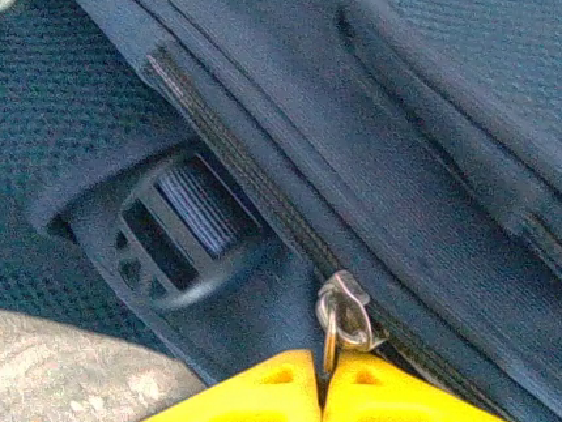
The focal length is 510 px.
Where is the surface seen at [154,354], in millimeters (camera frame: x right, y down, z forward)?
(-42, 48, 175)

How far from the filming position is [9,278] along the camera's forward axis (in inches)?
6.87

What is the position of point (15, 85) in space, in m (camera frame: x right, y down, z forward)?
(-0.070, -0.033, 0.138)

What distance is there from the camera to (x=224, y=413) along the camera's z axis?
72mm

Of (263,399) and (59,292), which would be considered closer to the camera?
(263,399)

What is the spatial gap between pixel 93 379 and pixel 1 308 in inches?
1.53

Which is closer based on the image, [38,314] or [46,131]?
[46,131]

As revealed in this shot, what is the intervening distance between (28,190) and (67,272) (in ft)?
0.175

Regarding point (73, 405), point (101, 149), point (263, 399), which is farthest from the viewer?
point (73, 405)

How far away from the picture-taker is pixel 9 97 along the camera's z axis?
0.447ft

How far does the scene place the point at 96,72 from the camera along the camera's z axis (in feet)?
0.456

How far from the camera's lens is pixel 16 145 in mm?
130

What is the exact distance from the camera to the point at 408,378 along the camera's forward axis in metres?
0.078

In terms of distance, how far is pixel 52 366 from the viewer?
0.173 metres

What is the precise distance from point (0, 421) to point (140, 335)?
0.049m

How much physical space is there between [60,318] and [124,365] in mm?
26

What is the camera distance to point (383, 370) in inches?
3.23

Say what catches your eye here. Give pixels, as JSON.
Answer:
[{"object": "dark plastic buckle", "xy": [181, 230]}]
